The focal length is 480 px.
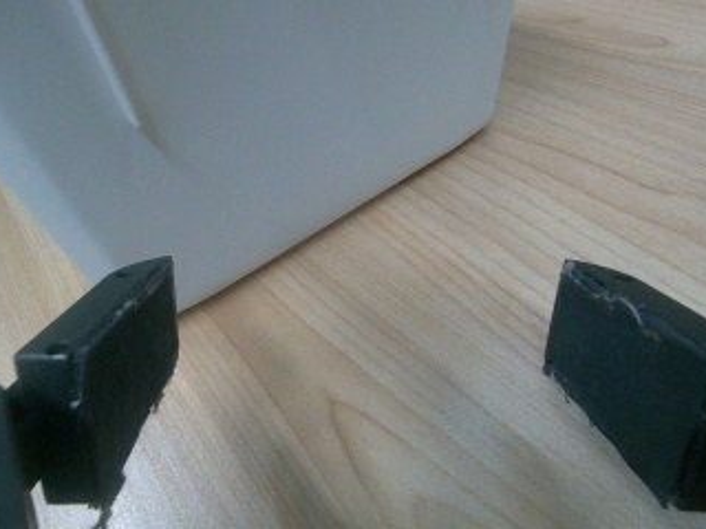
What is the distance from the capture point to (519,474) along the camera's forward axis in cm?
11.1

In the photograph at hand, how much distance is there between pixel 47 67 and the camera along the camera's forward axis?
0.081 m

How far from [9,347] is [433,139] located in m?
0.157

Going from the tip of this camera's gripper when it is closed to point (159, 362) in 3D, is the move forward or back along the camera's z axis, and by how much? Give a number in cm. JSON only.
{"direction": "back", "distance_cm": 2.8}

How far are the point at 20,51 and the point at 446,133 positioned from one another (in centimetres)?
13.0

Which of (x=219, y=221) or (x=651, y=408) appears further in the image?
(x=219, y=221)

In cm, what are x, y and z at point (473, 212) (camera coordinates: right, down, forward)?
(4.0, -1.8, 16.7)

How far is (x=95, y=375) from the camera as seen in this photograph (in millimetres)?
63

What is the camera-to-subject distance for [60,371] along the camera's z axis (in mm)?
59

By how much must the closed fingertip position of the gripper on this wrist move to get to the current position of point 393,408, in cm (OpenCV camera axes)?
(1.0, 3.0, 1.1)

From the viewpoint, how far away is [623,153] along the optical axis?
0.180 metres

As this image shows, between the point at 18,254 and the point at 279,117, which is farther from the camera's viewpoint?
the point at 18,254

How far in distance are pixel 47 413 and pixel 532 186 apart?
0.160 meters

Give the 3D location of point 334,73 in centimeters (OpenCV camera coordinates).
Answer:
(-0.5, -4.9, 12.3)

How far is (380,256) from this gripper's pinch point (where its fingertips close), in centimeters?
4.7

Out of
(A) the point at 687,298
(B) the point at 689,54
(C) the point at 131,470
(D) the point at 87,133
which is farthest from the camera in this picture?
(B) the point at 689,54

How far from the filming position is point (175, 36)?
92mm

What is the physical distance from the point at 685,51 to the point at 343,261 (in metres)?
0.185

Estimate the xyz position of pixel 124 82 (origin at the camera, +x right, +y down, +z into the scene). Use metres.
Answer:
(-0.045, -0.036, 0.091)

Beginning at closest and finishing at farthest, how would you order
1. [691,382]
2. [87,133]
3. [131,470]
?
[691,382]
[87,133]
[131,470]

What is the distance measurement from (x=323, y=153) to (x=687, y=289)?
10.8 cm

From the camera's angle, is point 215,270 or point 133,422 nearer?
point 133,422

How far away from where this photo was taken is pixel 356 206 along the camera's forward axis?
0.164m

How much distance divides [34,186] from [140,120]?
0.085 ft

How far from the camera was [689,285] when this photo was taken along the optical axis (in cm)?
14.1

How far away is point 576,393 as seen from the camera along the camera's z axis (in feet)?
0.299

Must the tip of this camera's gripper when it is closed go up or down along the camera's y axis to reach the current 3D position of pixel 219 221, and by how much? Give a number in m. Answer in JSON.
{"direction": "up", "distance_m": 0.018}
